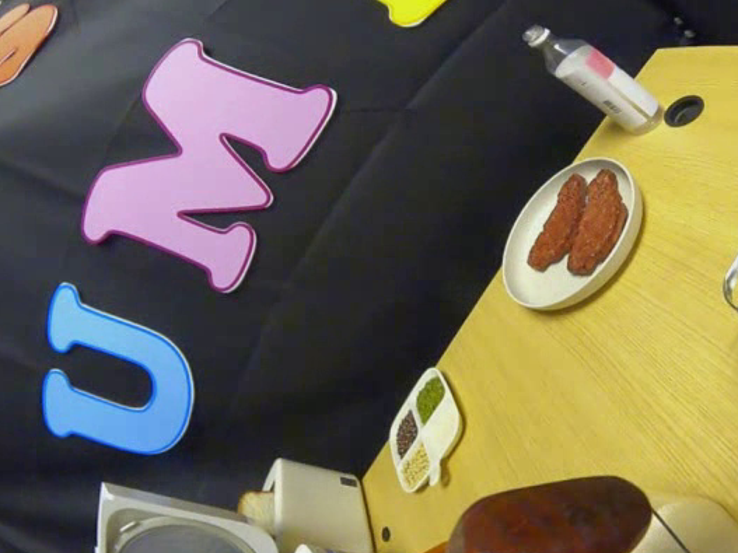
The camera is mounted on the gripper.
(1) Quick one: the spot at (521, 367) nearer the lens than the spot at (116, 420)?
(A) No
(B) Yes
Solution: B
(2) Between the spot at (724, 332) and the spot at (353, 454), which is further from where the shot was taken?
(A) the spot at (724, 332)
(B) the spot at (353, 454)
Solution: B
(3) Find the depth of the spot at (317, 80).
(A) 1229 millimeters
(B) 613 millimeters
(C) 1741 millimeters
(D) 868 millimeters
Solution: B
